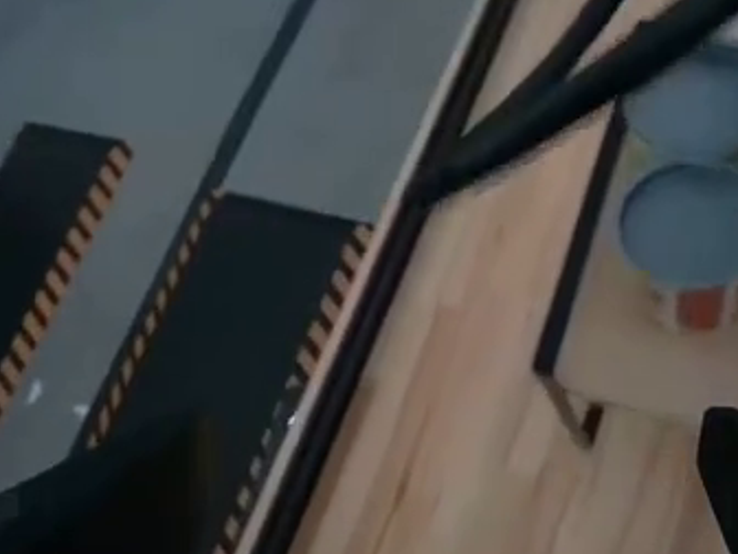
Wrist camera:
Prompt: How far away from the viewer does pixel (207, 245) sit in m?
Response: 1.82 m

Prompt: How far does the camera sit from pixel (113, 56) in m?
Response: 2.32 m

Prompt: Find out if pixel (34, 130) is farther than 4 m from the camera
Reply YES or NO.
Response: NO

